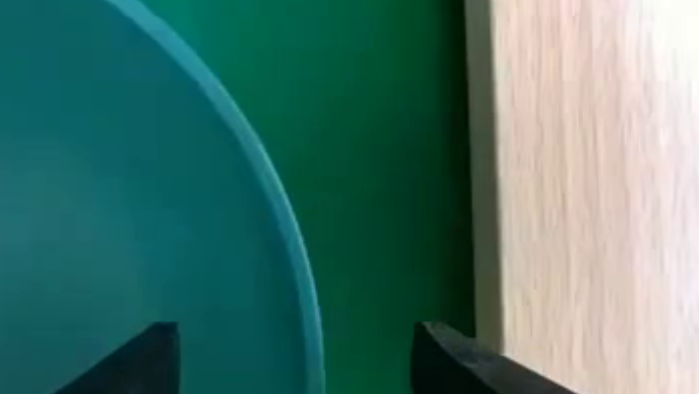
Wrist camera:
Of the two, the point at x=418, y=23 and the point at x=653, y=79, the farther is the point at x=418, y=23.
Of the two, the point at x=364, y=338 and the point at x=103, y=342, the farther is the point at x=364, y=338.
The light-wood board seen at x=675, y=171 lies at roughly 6 inches from the camera.
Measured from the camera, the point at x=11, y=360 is 5 inches away.
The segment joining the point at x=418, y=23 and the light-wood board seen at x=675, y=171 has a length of 3 inches.
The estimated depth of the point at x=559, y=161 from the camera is 5 inches.
